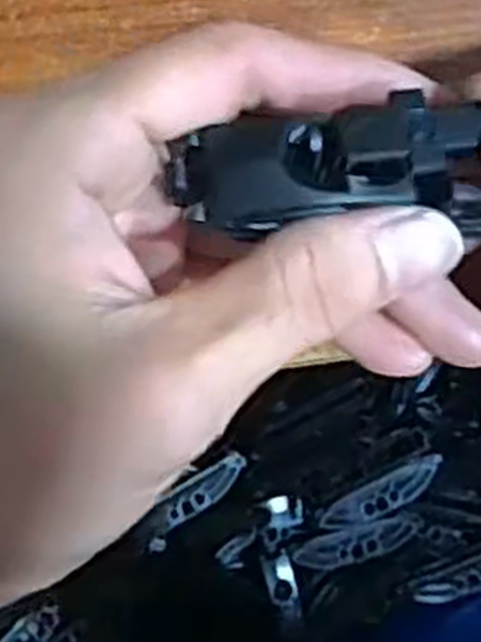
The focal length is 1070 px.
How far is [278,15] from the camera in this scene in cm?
24.2

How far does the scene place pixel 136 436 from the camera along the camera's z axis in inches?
6.12

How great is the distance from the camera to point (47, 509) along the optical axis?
0.16 metres

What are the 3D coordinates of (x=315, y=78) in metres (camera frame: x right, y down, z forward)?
(0.012, -0.039, 0.169)

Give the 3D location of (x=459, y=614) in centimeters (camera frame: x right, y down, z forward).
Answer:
(12.4, 16.2, 62.6)

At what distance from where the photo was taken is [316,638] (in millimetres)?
637

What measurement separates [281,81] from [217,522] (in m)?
0.49

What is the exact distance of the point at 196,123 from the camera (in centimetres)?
16.5

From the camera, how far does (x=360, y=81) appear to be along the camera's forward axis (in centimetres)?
17.0

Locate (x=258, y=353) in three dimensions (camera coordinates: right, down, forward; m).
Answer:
(0.003, 0.004, 0.161)

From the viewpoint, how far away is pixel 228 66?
16.4cm

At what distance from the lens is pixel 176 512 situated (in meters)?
0.62

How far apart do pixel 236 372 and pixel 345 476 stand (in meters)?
0.48

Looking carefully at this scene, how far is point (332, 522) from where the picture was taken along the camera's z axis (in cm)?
63.3
